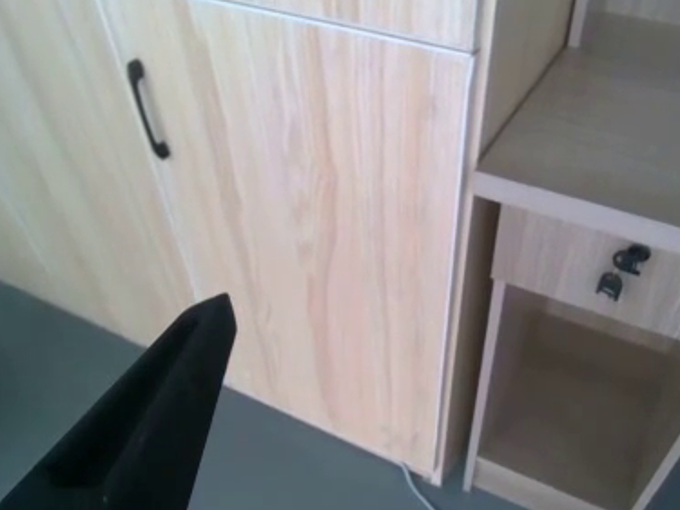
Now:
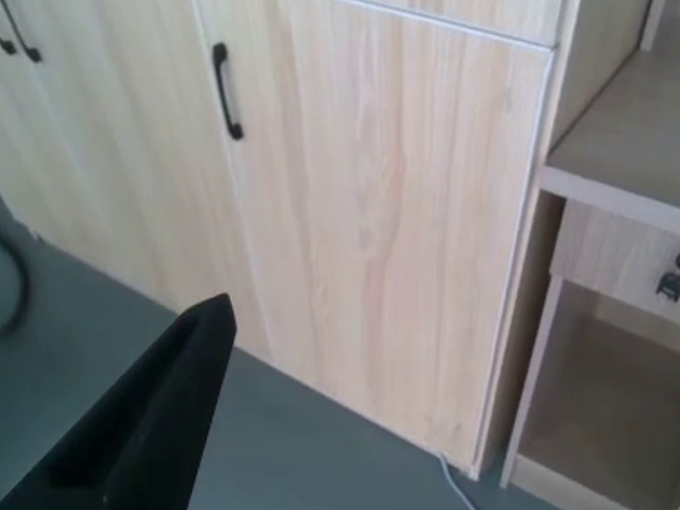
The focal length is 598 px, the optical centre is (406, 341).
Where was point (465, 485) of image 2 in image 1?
[428, 492]
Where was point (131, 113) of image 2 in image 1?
[50, 135]
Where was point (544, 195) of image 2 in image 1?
[479, 200]
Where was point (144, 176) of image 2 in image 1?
[71, 200]
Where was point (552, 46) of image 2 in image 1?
[472, 51]
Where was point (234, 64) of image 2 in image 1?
[152, 81]
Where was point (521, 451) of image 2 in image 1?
[481, 454]
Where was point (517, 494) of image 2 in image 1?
[481, 496]
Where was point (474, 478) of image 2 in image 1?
[436, 483]
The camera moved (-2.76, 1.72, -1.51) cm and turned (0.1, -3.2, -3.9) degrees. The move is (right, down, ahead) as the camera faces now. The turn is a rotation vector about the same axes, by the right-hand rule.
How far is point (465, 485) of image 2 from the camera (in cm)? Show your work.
In image 1: (428, 492)
Lens distortion: small
Corrected for the turn = (428, 492) rotated by (-0.1, 3.2, 3.9) degrees = (451, 496)
Parallax in x = 451 - 465 = -14 px
Pixels from centre = 451 - 406 = 45 px
Depth = (focal length * move right - pixels from centre * move ahead) / parallax = (598 * (-2.76) - 45 * (-1.51)) / (-14) = (-1650.48 - (-67.95)) / (-14) = -1582.53 / (-14) = 113.0 cm
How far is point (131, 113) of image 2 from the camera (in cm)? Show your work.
In image 1: (50, 135)
Lens distortion: small
Corrected for the turn = (50, 135) rotated by (-0.1, 3.2, 3.9) degrees = (108, 120)
Parallax in x = 108 - 131 = -23 px
Pixels from centre = 108 - 406 = -298 px
Depth = (focal length * move right - pixels from centre * move ahead) / parallax = (598 * (-2.76) - (-298) * (-1.51)) / (-23) = (-1650.48 - 449.98) / (-23) = -2100.46 / (-23) = 91.3 cm
